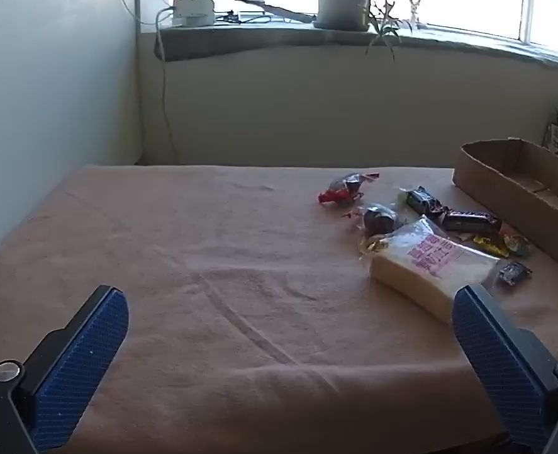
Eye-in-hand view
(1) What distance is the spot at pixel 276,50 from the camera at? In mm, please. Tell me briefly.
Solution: The spot at pixel 276,50 sits 854 mm from the camera.
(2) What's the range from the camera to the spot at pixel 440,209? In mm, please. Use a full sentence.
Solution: In camera coordinates, the spot at pixel 440,209 has a depth of 469 mm.
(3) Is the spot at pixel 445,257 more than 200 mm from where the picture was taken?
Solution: Yes
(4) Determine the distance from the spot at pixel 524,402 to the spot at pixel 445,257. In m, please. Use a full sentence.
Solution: The spot at pixel 445,257 lies at a distance from the spot at pixel 524,402 of about 0.286 m.
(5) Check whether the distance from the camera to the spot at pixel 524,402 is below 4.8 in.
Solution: Yes
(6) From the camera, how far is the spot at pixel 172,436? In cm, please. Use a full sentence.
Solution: The range from the camera to the spot at pixel 172,436 is 23.5 cm.
